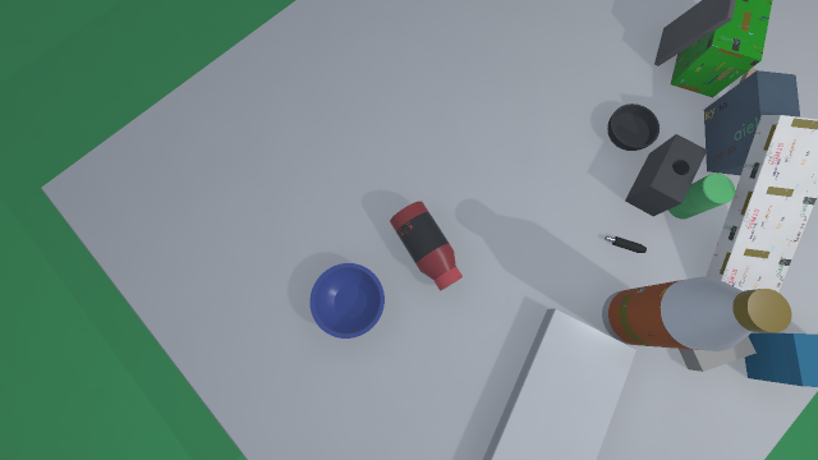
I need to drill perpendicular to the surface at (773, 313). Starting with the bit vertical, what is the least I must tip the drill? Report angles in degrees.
0
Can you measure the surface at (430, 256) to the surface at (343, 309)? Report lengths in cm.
11.8
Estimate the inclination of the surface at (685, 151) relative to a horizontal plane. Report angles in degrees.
0
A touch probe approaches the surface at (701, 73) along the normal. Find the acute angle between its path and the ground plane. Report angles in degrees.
0
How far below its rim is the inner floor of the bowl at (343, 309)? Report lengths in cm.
2.5
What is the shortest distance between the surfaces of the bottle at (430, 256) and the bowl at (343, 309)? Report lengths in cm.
4.4
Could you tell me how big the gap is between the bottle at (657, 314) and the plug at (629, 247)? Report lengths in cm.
4.5
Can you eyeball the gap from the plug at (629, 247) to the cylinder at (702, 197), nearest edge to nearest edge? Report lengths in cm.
5.7
